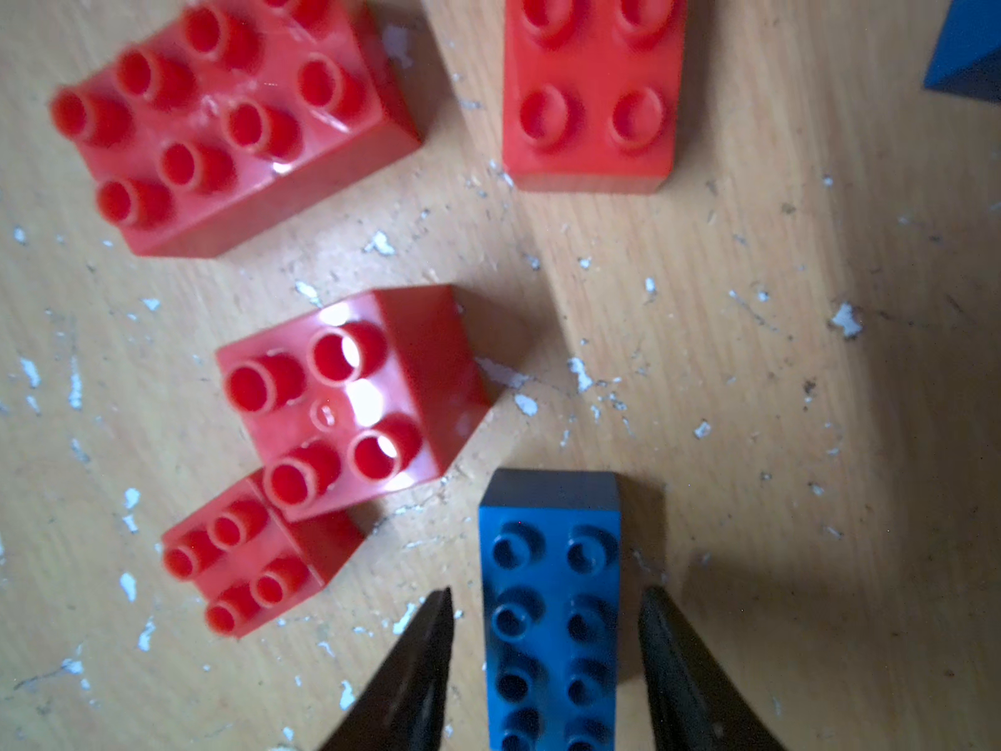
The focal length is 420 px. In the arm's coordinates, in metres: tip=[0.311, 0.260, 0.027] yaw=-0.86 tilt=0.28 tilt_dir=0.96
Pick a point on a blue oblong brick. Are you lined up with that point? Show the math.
Blue oblong brick: at (551, 651)
Spot straight below the gripper: (537, 612)
Gap right in the image ≈ 0.003 m
Gap up in the image ≈ -0.009 m
Image right, in the arm's axes = (cos(yaw), sin(yaw)) = (cos(-0.86), sin(-0.86)) = (0.652, -0.758)
Image up, in the arm's axes = (-sin(yaw), cos(yaw)) = (0.758, 0.652)
Move = gap right · image right + gap up · image up = 0.003 · (0.652, -0.758) + (-0.009) · (0.758, 0.652) = (-0.005, -0.008) m
Goal = tip + move = (0.311, 0.260) + (-0.005, -0.008) = (0.306, 0.252) m
Distance to move = √((-0.005)² + (-0.008)²) = 0.009 m
Lined up (within 0.02 m)? 0.009 < 0.02, so yes
